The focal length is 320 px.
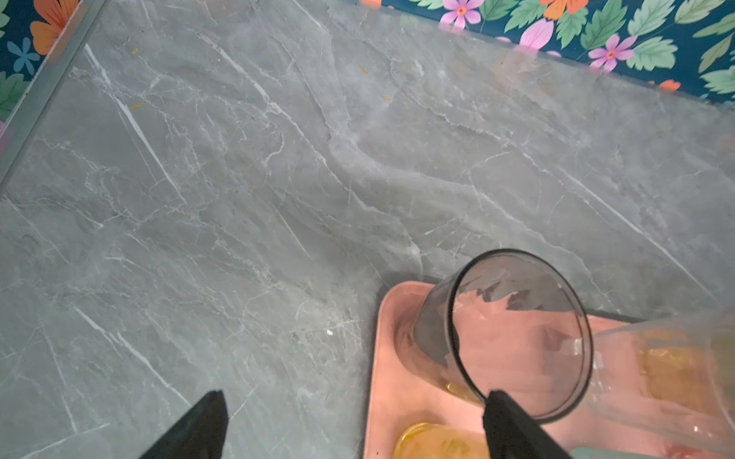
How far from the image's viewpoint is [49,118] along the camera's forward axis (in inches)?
11.61

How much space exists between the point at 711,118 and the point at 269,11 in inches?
26.39

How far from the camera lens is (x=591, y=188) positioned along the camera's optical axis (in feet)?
1.33

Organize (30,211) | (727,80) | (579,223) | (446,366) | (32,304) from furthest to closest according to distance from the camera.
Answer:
(727,80) > (579,223) > (30,211) > (32,304) > (446,366)

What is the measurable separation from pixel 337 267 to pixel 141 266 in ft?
0.56

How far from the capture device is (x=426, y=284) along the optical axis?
0.30m

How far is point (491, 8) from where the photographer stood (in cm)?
45.5

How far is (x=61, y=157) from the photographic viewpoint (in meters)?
0.29

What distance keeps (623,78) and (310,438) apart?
623 millimetres

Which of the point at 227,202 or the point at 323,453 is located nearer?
the point at 323,453

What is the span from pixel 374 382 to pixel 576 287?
246 mm

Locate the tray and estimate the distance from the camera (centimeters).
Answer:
(377, 404), 27.1 centimeters

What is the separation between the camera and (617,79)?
0.49m

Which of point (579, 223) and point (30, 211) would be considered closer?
point (30, 211)

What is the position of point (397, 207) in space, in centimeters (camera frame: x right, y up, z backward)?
(3.1, 2.2, -34.1)

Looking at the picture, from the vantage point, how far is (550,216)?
0.38 metres

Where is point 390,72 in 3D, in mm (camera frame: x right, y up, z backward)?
(27, 187, -402)

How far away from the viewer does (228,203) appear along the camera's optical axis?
30.5cm
